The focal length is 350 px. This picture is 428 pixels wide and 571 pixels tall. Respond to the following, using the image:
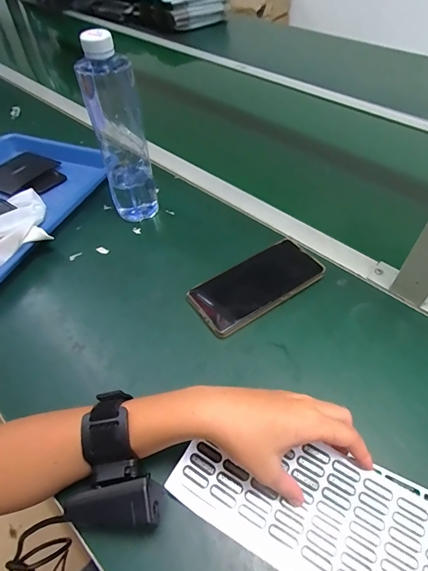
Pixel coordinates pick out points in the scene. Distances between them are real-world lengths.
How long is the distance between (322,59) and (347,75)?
132 mm

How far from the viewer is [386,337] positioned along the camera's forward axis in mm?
386

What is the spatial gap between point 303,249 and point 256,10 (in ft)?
7.439

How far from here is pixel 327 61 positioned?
4.561 feet

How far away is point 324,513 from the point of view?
0.924ft

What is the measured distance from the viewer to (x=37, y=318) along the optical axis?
0.411m

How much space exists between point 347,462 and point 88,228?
0.445 metres

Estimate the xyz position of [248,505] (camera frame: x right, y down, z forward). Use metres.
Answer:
(0.029, 0.181, 0.286)

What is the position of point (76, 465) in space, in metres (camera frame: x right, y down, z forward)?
(-0.105, 0.138, 0.266)

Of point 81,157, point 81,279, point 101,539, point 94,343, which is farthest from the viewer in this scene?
point 81,157

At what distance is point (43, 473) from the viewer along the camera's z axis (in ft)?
0.849

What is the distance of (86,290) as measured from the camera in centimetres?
44.0

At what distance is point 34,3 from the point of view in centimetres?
124.0

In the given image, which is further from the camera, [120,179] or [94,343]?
[120,179]

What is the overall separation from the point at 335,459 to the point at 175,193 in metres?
0.415

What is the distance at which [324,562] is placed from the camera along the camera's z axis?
26.1cm

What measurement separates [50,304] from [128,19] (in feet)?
4.307

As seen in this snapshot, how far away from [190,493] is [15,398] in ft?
0.681

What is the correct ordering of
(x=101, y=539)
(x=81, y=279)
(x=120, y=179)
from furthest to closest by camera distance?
(x=120, y=179) → (x=81, y=279) → (x=101, y=539)

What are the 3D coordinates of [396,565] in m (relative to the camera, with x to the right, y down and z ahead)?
(0.135, 0.208, 0.257)

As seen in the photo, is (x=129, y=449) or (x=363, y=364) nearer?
(x=129, y=449)

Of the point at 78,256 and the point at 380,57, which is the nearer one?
the point at 78,256

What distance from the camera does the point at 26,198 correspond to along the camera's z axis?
526mm
